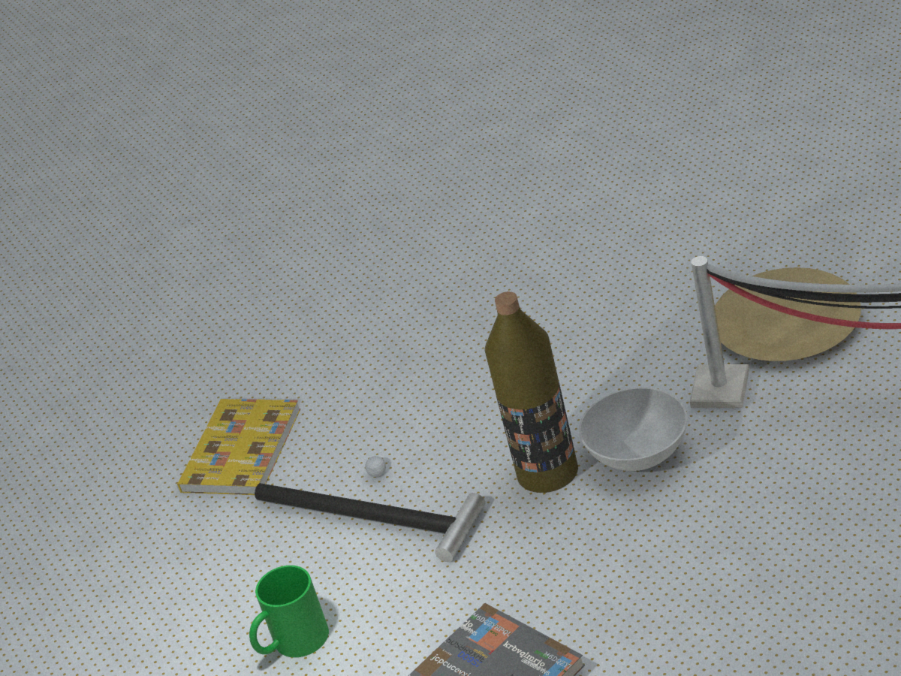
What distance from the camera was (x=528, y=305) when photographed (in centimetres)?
314.0

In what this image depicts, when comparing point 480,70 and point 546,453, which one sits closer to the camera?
point 546,453

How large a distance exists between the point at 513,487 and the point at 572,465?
0.295 feet

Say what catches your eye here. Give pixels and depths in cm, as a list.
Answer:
- bottle (530, 399): 269.2 cm
- plate (778, 329): 296.1 cm

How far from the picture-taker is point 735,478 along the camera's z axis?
2741 millimetres

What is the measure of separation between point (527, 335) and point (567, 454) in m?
0.213

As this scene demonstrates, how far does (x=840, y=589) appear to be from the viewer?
8.341ft

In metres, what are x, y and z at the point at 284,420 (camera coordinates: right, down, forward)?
(-0.248, 0.124, 3.011)

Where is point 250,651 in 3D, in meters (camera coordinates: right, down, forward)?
(-0.266, 0.417, 2.674)

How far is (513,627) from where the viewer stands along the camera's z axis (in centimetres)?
258.2

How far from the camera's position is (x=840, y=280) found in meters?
3.001

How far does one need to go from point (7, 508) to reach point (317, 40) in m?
1.321

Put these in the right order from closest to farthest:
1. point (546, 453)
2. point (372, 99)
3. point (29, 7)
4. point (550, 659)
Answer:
point (550, 659) < point (546, 453) < point (372, 99) < point (29, 7)

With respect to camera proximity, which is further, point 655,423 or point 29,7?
point 29,7

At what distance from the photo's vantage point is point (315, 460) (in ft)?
9.689

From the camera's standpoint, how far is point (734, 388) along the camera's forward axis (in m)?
2.862

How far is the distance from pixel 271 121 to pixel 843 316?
126.8 cm

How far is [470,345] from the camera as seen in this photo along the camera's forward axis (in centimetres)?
309.2
